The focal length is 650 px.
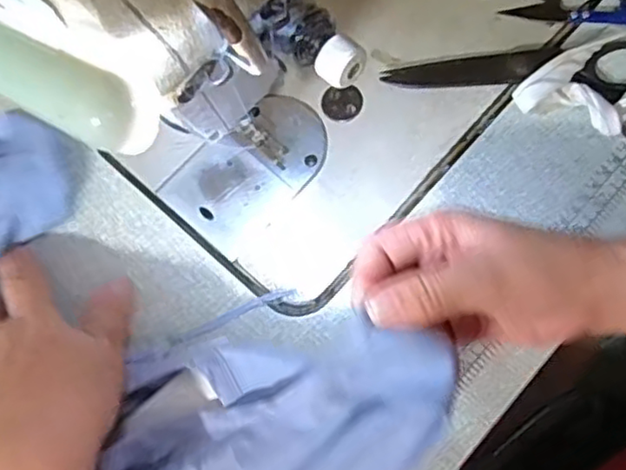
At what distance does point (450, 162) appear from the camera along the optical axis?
375mm

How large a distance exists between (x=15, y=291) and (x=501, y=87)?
28.5 cm

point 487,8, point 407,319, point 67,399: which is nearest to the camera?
point 407,319

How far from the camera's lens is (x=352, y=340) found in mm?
272

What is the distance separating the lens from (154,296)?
39.4 centimetres

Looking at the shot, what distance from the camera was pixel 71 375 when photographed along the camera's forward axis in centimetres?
32.9

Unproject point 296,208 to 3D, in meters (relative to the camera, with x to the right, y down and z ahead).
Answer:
(-0.007, -0.016, 0.389)

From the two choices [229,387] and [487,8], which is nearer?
[229,387]

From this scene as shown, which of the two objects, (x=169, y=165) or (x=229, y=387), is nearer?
(x=229, y=387)

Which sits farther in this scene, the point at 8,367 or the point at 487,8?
the point at 487,8

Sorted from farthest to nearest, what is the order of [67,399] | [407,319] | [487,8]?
[487,8] → [67,399] → [407,319]

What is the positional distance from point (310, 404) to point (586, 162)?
207mm

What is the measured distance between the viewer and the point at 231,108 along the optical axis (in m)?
0.404

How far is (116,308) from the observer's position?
37.7 cm

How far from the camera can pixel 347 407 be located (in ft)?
0.940

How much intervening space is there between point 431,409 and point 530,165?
0.169m

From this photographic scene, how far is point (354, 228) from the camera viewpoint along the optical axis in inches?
14.89

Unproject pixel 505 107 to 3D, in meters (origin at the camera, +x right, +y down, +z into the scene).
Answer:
(0.115, -0.077, 0.373)

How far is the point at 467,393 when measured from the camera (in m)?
0.338

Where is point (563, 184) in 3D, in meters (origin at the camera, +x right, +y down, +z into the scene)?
(0.145, -0.030, 0.353)

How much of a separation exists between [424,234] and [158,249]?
175 mm

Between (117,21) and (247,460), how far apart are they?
0.614ft

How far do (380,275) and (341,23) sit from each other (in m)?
0.188
